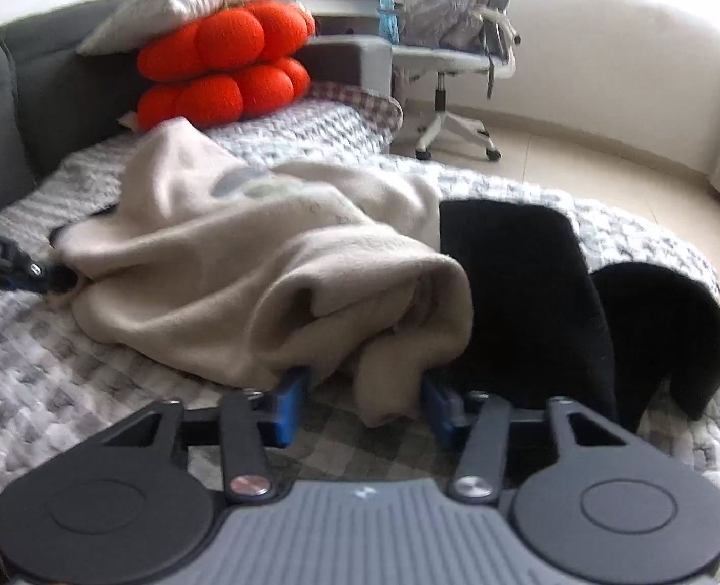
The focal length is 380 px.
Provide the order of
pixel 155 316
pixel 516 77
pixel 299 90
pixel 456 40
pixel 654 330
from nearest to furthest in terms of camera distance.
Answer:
1. pixel 654 330
2. pixel 155 316
3. pixel 299 90
4. pixel 456 40
5. pixel 516 77

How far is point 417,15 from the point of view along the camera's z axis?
1300 millimetres

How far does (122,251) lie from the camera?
0.189 metres

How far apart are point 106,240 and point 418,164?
0.314m

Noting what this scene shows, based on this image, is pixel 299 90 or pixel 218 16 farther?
pixel 299 90

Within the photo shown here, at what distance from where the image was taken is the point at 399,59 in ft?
4.318

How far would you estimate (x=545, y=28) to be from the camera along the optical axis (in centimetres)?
155.4

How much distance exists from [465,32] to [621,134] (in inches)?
46.40

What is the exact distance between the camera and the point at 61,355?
0.184m

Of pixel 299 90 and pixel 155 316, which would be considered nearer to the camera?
pixel 155 316

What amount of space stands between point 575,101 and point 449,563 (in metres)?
2.361

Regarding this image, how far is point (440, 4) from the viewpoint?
1.228m

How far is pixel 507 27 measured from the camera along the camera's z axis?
3.975 feet

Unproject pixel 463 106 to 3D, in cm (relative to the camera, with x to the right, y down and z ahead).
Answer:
(61.7, -111.3, 203.7)

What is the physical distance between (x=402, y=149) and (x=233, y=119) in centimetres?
111.5

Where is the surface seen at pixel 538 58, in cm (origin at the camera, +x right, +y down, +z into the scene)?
(100.7, -131.2, 168.1)

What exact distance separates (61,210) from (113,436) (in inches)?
21.10

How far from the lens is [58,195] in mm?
476

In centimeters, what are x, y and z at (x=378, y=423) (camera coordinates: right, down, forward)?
(0.7, 4.9, 13.8)

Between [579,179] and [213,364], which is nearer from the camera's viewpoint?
[213,364]

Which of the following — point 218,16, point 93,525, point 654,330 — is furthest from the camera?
point 218,16

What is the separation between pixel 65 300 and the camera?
214mm

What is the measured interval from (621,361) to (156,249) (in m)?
0.244
